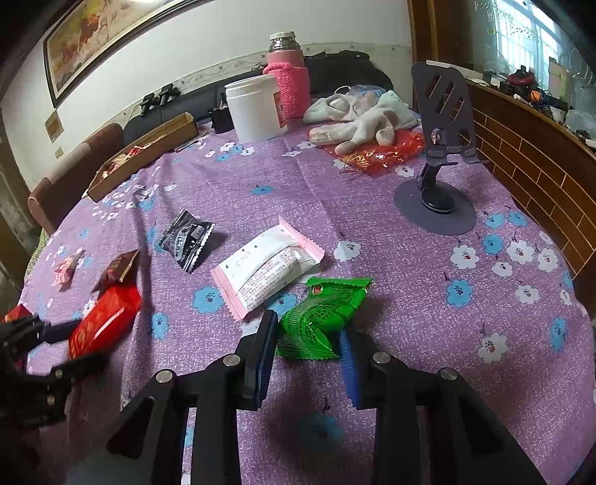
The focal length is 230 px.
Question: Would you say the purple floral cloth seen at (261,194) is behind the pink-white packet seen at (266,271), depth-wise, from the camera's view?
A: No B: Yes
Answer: B

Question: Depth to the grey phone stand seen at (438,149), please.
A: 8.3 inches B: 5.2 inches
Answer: B

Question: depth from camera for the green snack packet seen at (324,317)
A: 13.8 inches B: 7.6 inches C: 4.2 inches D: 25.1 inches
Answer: C

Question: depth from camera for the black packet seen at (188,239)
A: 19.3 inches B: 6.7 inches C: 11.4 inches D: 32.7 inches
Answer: B

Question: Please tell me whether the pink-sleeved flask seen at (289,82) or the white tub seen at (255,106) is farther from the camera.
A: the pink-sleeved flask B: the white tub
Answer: A

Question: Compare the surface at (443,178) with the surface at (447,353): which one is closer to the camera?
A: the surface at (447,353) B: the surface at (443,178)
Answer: A

